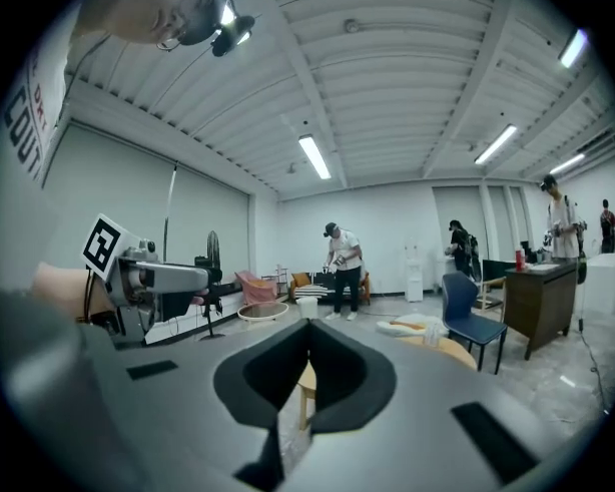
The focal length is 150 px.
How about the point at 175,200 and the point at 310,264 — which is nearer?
the point at 175,200

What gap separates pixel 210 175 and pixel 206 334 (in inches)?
102.61

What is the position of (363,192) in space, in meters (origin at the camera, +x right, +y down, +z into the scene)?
(1.364, -1.311, 3.469)

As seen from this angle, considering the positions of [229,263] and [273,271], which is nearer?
[229,263]

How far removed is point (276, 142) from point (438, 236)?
12.539ft

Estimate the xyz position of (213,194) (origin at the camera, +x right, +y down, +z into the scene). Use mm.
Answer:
(-1739, -943, 2481)

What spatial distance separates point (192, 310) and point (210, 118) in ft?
8.685

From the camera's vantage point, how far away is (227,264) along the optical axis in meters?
2.707

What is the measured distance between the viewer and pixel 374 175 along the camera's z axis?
3.220 meters

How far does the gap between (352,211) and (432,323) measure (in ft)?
9.368

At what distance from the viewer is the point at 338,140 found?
2130 millimetres

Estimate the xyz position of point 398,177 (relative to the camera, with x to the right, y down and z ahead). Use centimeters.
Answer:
(210.8, -159.6, 302.4)

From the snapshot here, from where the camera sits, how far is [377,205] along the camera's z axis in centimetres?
334.0

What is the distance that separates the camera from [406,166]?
8.988 feet

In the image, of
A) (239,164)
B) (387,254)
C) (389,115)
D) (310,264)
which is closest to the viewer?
(389,115)

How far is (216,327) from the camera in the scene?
2.085 m

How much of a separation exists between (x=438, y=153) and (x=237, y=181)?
380.3cm

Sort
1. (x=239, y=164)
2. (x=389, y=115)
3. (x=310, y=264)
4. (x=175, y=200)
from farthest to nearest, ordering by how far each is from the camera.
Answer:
(x=310, y=264)
(x=239, y=164)
(x=175, y=200)
(x=389, y=115)

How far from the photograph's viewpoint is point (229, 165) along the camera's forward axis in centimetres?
248.7

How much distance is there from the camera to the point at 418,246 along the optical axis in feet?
8.551

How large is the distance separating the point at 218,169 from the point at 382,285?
405.3cm

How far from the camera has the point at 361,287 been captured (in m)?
2.778

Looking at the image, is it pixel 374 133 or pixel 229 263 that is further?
pixel 229 263
